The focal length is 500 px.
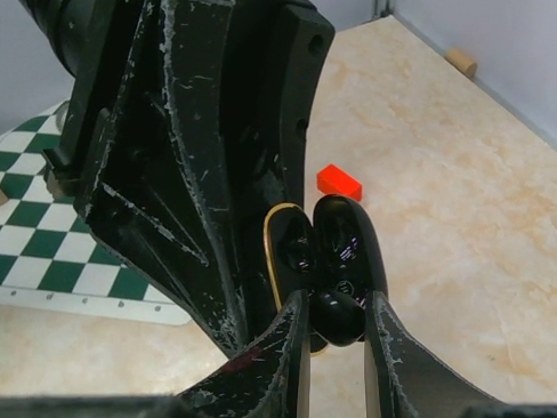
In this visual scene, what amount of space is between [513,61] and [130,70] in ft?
2.109

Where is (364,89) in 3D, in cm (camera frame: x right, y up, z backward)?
(12.5, 17.1, -70.7)

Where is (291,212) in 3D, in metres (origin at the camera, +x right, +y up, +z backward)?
(0.005, -0.002, -0.172)

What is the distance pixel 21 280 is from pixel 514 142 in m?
0.597

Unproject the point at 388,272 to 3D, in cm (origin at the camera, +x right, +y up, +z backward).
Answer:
(11.6, -6.7, -50.7)

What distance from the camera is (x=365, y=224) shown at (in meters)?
0.173

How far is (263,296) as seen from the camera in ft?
0.558

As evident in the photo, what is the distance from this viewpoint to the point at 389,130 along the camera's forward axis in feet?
2.123

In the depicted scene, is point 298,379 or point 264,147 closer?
point 298,379

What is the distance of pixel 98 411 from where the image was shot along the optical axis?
0.114 ft

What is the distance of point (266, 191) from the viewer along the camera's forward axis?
19.6 cm

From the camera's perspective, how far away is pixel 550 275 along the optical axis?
48.4cm

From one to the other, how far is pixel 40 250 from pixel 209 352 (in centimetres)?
22.8

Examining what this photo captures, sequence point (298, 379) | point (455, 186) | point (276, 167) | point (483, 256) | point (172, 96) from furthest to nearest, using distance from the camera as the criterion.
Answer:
point (455, 186) > point (483, 256) > point (276, 167) > point (172, 96) > point (298, 379)

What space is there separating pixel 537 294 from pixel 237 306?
1.363 feet

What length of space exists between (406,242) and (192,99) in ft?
1.352

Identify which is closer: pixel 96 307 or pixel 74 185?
pixel 74 185

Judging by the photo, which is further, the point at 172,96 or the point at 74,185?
the point at 74,185

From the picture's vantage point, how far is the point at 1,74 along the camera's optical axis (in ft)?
2.297

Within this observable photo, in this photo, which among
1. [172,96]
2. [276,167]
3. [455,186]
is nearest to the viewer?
[172,96]

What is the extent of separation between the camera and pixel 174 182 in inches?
7.14

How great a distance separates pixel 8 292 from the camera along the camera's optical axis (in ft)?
1.759

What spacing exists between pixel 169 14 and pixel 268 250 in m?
0.075
